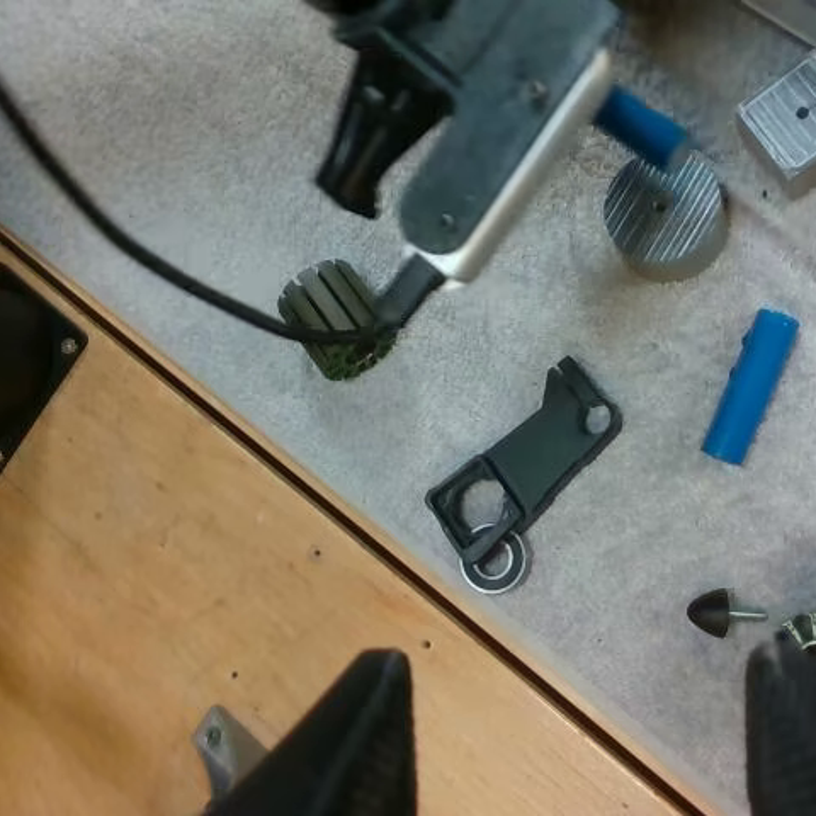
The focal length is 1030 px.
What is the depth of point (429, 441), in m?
0.480
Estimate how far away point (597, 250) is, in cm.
46.9
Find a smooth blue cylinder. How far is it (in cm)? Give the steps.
Location: (769, 340)
Edge pixels: (721, 459), (780, 313)
Apparent size = √((780 − 721)² + (459 − 313)²) = 157 px
Physical size ≈ 6.4 cm
Depth = focal length × physical size ÷ apparent size = 1030 × 6.4 ÷ 157 = 42.0 cm
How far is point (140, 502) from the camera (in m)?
0.522
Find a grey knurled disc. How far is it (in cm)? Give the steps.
Location: (667, 225)
Edge pixels: (606, 223), (724, 213)
Apparent size = √((724 − 606)² + (223 − 213)²) = 118 px
Physical size ≈ 4.9 cm
Depth = focal length × physical size ÷ apparent size = 1030 × 4.9 ÷ 118 = 42.8 cm
